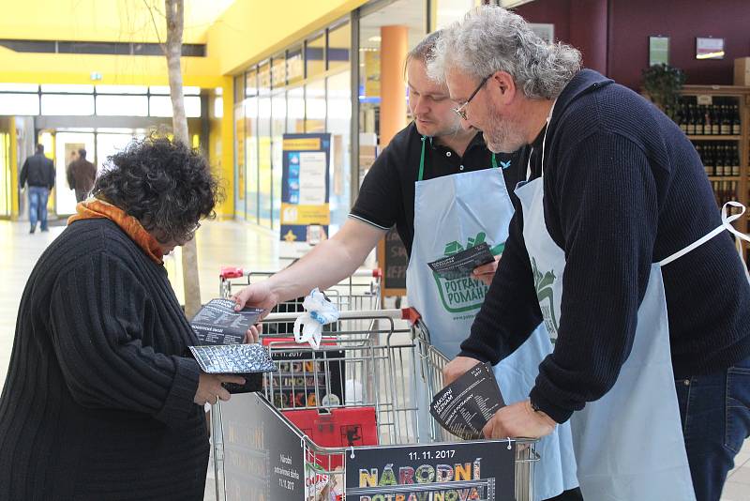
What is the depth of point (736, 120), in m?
10.172
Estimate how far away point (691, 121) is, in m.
9.992
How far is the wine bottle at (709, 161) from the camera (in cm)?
1025.0
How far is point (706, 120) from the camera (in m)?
10.047
